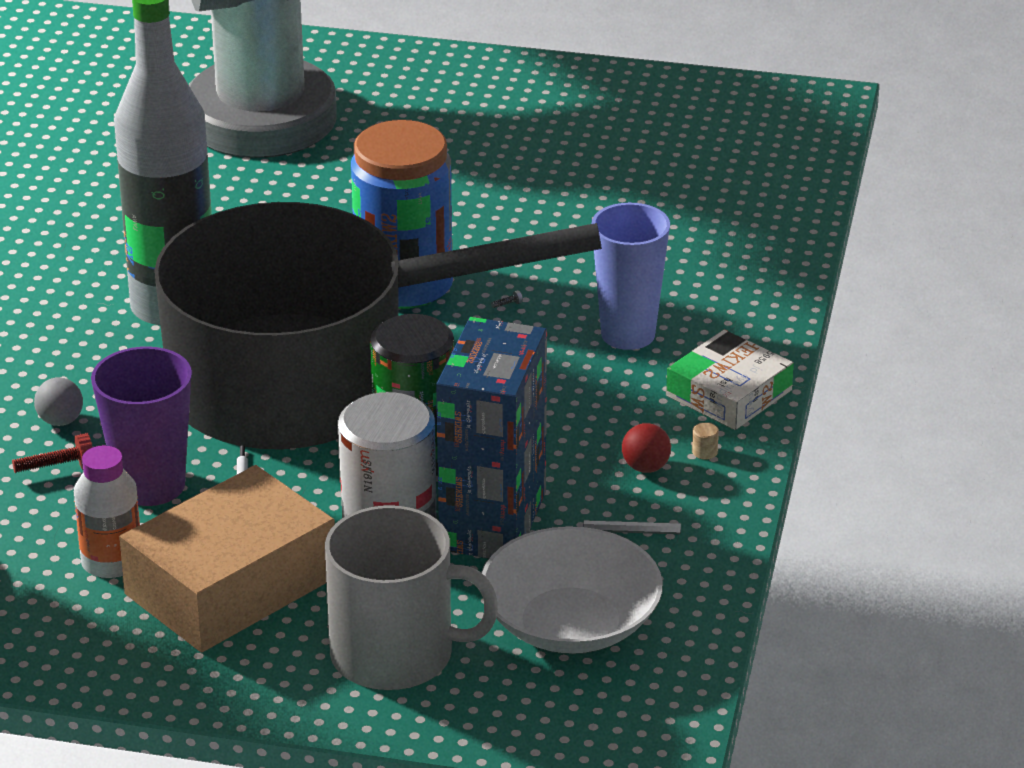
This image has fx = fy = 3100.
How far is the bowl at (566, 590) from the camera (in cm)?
237.2
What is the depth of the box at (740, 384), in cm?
258.3
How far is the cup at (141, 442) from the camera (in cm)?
247.2
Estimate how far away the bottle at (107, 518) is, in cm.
248.9
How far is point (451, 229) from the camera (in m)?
2.69
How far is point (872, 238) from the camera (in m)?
4.27
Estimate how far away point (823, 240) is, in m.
2.79
